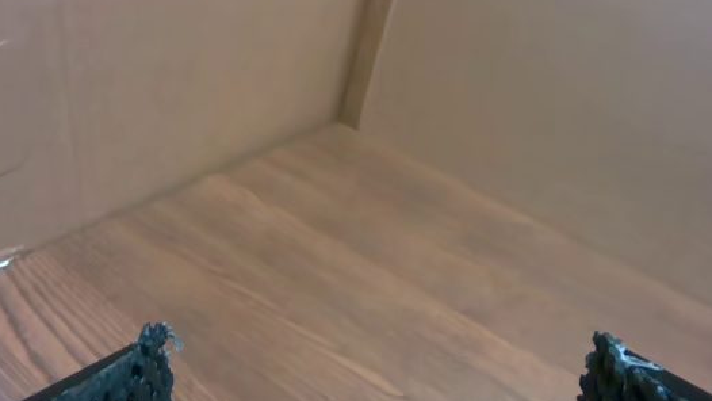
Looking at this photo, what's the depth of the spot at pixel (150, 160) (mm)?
652 millimeters
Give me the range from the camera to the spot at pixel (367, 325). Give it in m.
0.565 meters
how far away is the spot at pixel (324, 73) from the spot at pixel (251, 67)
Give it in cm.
23.2 centimeters
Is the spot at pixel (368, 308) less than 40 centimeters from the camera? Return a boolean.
false
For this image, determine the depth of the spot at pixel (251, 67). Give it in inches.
29.1 inches
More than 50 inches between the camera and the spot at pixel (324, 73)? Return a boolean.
false
